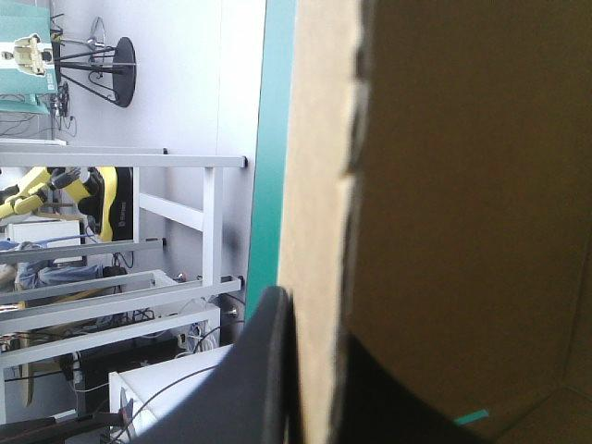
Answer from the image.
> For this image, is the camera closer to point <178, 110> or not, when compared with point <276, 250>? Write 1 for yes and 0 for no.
0
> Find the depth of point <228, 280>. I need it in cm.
Its depth is about 208 cm.
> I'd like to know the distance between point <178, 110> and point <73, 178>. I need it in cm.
I'd say 116 cm.
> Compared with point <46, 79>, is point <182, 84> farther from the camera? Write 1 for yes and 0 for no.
0
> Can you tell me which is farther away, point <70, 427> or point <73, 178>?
Point <73, 178>, I'd say.
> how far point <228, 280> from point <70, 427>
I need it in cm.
I'd say 83 cm.
